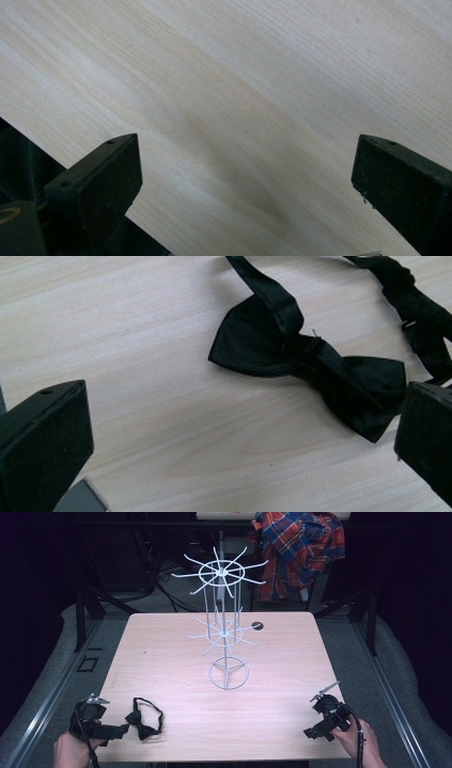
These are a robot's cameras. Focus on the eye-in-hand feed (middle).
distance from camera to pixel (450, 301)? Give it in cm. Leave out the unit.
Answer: 18.2
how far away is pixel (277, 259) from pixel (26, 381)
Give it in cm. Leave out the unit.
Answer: 15.8
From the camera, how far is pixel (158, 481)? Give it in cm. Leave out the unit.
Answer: 16.3
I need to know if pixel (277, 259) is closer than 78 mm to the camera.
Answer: nope
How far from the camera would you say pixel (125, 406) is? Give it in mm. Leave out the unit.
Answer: 169
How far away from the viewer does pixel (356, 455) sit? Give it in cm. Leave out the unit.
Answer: 16.7
